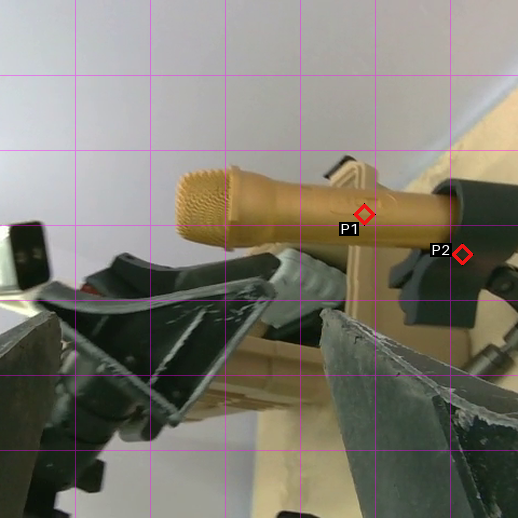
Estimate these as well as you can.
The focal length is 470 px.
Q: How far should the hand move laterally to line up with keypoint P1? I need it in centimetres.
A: right: 9.8 cm
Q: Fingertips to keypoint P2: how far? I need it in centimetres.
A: 20.0 cm
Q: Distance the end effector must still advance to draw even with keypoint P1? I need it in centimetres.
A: 11.7 cm
